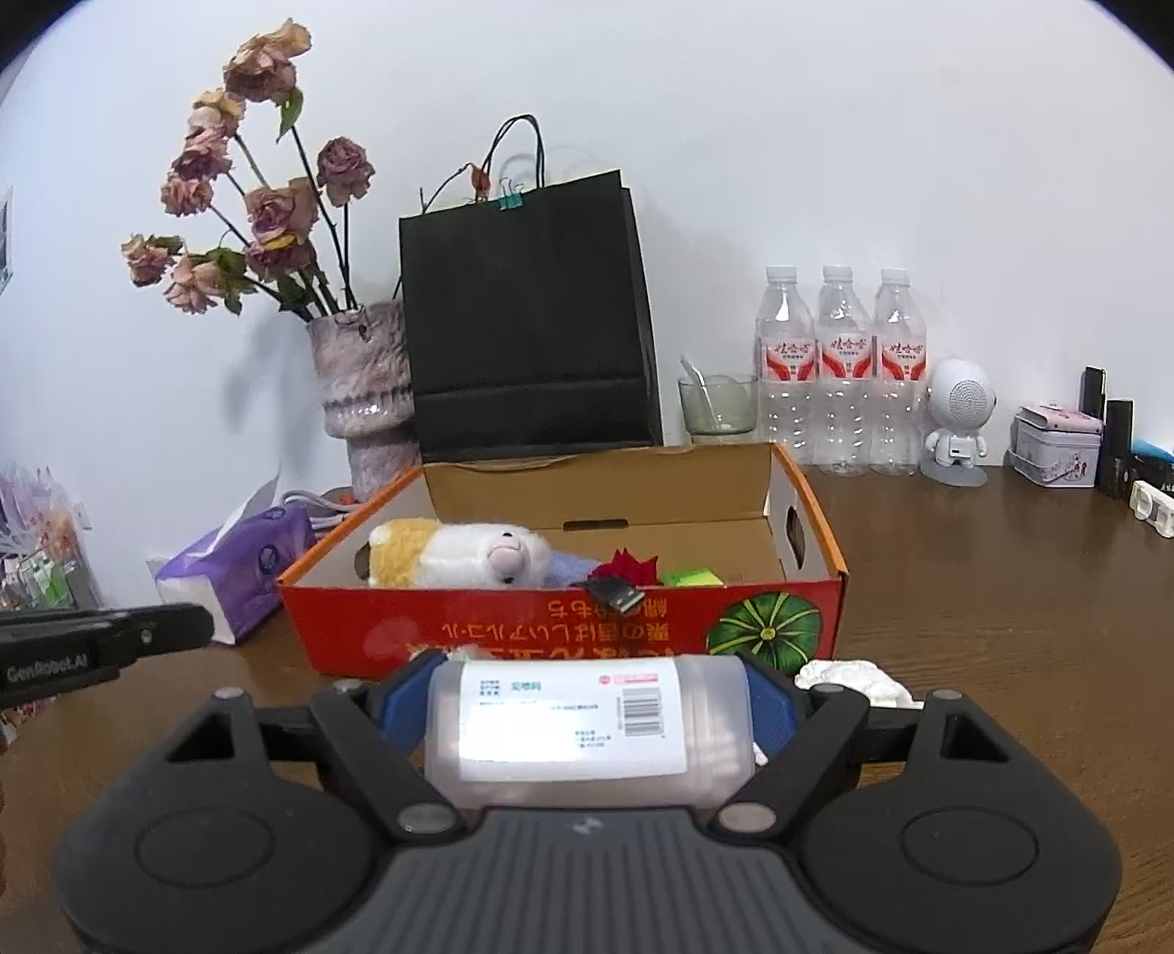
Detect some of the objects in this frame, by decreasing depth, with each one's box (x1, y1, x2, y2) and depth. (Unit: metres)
1. stone flower vase: [307, 300, 419, 500], 0.548 m
2. plastic water bottle: [869, 269, 927, 475], 0.532 m
3. plastic water bottle: [755, 266, 817, 464], 0.504 m
4. black paper bag: [400, 171, 663, 461], 0.503 m
5. plastic water bottle: [813, 266, 873, 476], 0.484 m
6. red cardboard box: [279, 444, 847, 679], 0.464 m
7. white robot figurine: [922, 359, 996, 485], 0.459 m
8. dried pink rose: [245, 235, 316, 281], 0.436 m
9. dried pink rose: [164, 255, 223, 313], 0.426 m
10. dried pink rose: [244, 177, 318, 245], 0.406 m
11. dried pink rose: [317, 137, 375, 207], 0.402 m
12. dried pink rose: [161, 171, 213, 216], 0.400 m
13. purple tissue pack: [155, 504, 315, 645], 0.362 m
14. dried pink rose: [172, 128, 232, 180], 0.332 m
15. plush toy: [368, 518, 598, 589], 0.328 m
16. crumpled white tissue: [794, 660, 924, 708], 0.223 m

